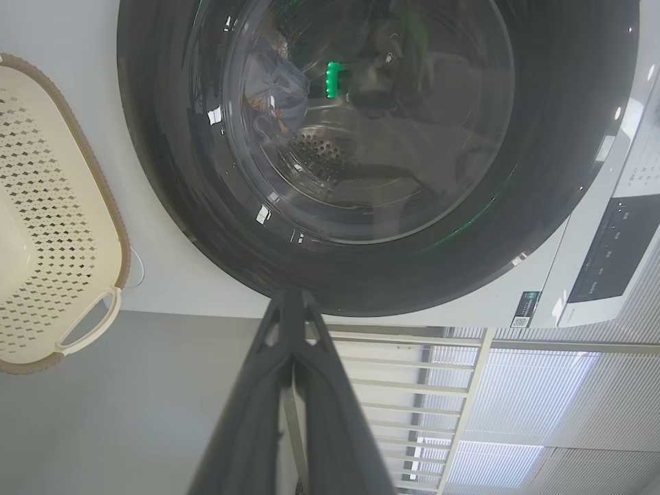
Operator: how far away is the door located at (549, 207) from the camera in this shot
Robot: roughly 33.2cm
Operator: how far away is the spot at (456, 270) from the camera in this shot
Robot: roughly 38.6cm
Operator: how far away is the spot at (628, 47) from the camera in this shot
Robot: roughly 25.1cm
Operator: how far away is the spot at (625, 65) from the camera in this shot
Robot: roughly 25.7cm
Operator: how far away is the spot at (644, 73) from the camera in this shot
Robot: roughly 29.8cm
